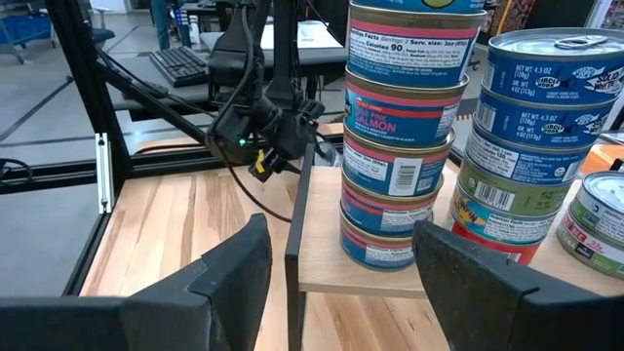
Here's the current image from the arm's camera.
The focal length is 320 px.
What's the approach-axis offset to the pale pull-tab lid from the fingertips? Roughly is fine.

Still 124 mm.

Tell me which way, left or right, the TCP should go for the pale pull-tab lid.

That's right.

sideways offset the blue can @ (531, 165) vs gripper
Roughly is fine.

Around 145 mm right.

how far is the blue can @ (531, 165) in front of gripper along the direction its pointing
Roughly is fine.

That'd be 122 mm.

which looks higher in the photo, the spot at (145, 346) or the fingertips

The fingertips are higher in the photo.

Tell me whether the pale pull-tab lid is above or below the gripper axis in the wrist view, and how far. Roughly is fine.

Around 66 mm up, I think.

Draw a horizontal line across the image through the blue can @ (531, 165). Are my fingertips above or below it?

In the image, the fingertips are below the blue can @ (531, 165).

